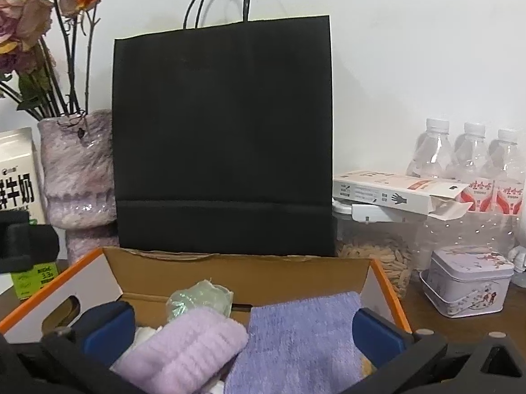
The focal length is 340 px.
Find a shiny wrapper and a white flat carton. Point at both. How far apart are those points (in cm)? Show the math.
Shiny wrapper: at (201, 296), depth ≈ 30.9 cm
White flat carton: at (393, 188), depth ≈ 31.8 cm
Difference in the image plane ≈ 21.9 cm
Depth difference = 31.8 − 30.9 = 0.9 cm
Total distance = √(difference in the image plane² + depth difference²) = √(21.9² + 0.9²) = 21.9 cm
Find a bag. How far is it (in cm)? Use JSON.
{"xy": [222, 132], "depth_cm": 34.2}
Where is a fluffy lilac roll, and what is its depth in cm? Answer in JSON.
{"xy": [186, 350], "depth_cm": 22.1}
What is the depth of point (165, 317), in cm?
36.8
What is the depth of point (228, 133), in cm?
34.1
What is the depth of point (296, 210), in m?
0.35
